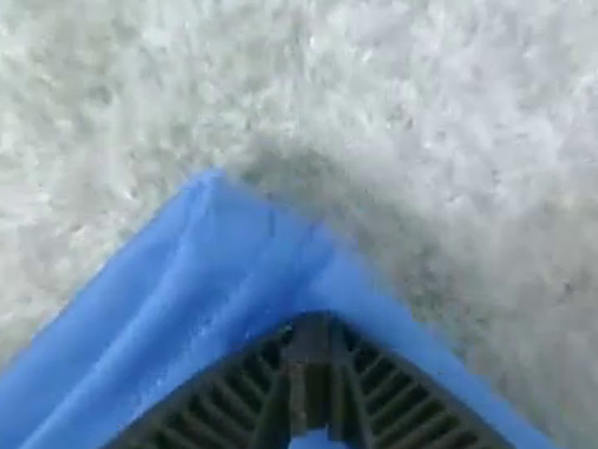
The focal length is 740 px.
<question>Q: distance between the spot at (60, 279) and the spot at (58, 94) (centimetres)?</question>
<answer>Straight line: 3.4 cm.</answer>
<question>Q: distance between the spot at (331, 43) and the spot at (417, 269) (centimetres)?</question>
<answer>Straight line: 4.4 cm.</answer>
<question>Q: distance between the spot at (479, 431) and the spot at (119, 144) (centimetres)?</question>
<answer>Straight line: 7.8 cm.</answer>
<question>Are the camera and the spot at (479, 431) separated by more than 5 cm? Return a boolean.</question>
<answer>True</answer>
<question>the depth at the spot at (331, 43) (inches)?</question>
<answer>About 5.0 in.</answer>
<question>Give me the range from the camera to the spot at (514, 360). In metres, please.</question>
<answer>About 0.143 m.</answer>
